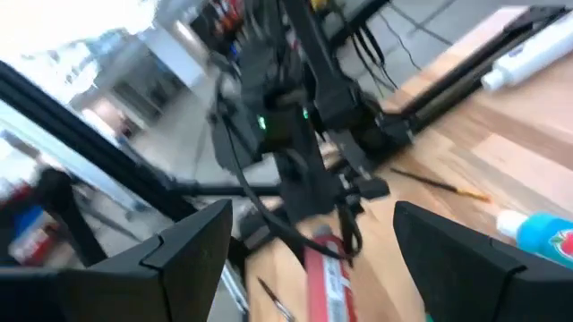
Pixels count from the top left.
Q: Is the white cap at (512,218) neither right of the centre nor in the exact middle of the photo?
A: no
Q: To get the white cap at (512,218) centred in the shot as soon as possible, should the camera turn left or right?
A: right
